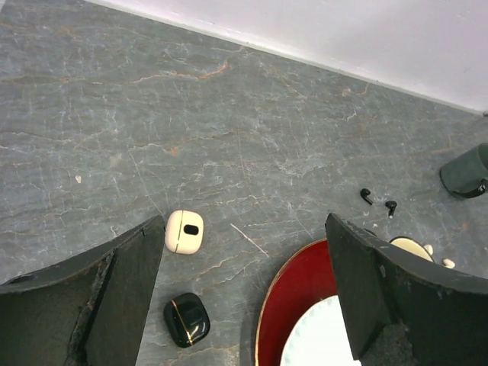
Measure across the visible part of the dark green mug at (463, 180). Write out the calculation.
Real size ≈ 8.8 cm
Edges: (463, 153), (463, 198)
Apparent size = 198 - 153 = 45 px
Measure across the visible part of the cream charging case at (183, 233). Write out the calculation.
Real size ≈ 5.3 cm
Edges: (182, 253), (186, 210)
Apparent size = √((186 - 182)² + (253 - 210)²) = 43 px
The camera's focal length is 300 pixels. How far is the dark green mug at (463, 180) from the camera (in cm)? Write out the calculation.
Depth = focal length · real size / apparent size = 300 · 8.8 / 45 = 58.7 cm
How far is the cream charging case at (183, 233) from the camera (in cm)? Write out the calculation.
Depth = focal length · real size / apparent size = 300 · 5.3 / 43 = 37.0 cm
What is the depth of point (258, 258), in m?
0.405
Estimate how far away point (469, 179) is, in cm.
56.1
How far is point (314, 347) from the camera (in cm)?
35.3
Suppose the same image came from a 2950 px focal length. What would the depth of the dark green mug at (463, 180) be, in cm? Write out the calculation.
Depth = focal length · real size / apparent size = 2950 · 8.8 / 45 = 576.9 cm
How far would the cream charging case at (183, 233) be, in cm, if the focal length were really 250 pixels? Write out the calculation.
Depth = focal length · real size / apparent size = 250 · 5.3 / 43 = 30.8 cm
